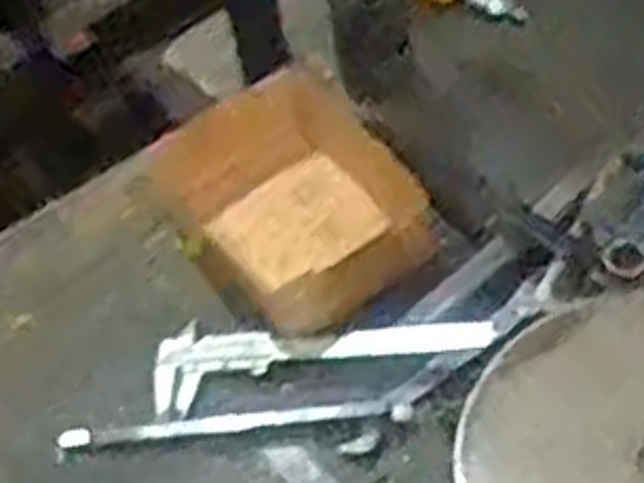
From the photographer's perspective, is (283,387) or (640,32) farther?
(640,32)

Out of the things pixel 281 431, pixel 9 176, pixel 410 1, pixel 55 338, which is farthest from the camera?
pixel 9 176

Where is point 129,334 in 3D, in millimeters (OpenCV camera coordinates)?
(-120, 58, 827)

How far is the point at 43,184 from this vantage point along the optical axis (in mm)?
1062

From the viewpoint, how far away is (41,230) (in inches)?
34.91

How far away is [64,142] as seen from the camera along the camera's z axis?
42.02 inches

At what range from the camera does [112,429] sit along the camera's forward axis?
0.77 meters

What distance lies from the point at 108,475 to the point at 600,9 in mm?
487

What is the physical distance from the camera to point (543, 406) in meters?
0.58

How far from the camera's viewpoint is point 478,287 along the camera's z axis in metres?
0.79

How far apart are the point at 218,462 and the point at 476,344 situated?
6.43 inches

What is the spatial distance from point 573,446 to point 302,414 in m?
0.22

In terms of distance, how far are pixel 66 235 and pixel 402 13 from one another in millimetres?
276

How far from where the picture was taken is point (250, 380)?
30.39 inches

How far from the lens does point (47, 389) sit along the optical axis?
815mm

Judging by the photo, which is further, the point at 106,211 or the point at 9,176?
the point at 9,176

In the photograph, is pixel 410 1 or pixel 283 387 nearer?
pixel 283 387

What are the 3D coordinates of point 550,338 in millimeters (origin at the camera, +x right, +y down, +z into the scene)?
(107, 45, 605)

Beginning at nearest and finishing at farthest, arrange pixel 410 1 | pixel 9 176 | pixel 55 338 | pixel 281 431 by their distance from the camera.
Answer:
pixel 281 431 → pixel 55 338 → pixel 410 1 → pixel 9 176

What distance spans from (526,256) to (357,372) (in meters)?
0.12

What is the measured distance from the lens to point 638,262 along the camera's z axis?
719 millimetres

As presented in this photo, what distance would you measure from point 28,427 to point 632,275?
0.37m

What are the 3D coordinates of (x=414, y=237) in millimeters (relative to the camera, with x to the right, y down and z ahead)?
(57, -3, 803)
